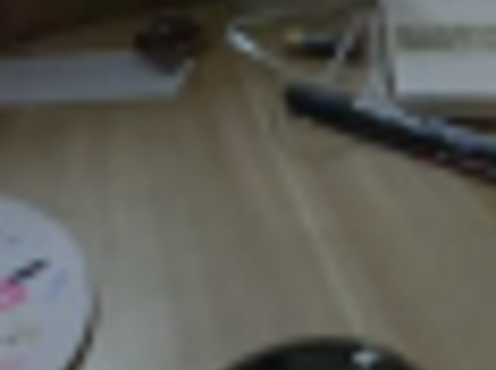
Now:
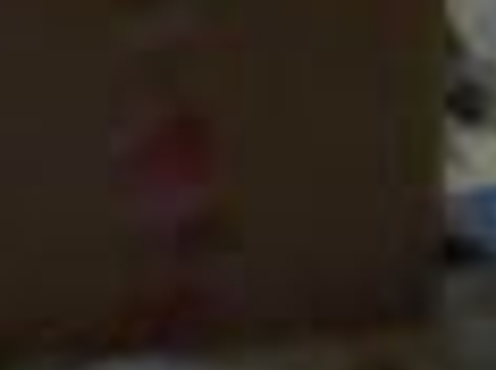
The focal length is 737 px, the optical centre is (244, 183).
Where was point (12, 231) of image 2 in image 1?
out of view
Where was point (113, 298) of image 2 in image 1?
out of view
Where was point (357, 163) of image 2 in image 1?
out of view
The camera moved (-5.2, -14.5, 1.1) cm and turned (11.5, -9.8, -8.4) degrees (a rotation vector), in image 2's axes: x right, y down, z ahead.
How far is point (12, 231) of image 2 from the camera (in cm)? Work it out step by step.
Match in image 1: out of view, so can't triangulate
Depth by eye ≈ 54.1 cm
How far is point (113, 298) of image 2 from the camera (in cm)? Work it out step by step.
Match in image 1: out of view, so can't triangulate
Depth by eye ≈ 56.6 cm
